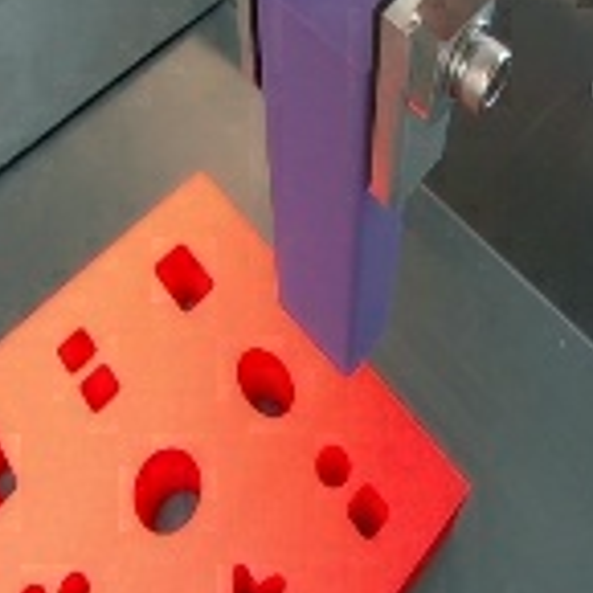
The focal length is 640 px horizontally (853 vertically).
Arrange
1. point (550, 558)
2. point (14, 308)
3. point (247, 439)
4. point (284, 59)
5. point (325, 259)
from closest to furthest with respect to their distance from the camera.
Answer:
point (284, 59) < point (325, 259) < point (247, 439) < point (550, 558) < point (14, 308)

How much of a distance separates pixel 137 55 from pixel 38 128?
94 millimetres

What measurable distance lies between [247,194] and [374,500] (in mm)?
211

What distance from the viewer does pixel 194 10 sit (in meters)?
0.558

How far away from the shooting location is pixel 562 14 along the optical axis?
0.363 m

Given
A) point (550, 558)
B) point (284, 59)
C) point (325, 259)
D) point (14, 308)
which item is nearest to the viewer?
point (284, 59)

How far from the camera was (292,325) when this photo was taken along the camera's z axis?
37.8cm

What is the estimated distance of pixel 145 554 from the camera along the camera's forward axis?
324 millimetres

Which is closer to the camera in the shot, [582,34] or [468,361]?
[582,34]

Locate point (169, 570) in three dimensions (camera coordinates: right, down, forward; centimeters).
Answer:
(-6.2, 10.1, 32.1)

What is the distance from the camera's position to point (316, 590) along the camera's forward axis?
1.038ft

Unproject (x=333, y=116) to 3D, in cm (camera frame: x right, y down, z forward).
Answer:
(0.8, -2.9, 13.3)

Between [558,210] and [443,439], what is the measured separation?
135 mm

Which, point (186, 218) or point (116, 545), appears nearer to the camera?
point (116, 545)

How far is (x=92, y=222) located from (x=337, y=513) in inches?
9.96

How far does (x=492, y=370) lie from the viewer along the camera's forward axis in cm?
42.0

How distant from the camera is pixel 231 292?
0.387 m

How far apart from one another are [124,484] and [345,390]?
12.4 cm

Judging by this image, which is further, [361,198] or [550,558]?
[550,558]

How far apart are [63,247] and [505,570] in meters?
0.333

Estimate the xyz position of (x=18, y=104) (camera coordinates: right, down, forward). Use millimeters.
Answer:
(-217, -113, 491)

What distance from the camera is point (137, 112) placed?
1.695 ft

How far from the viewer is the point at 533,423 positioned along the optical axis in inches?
15.92
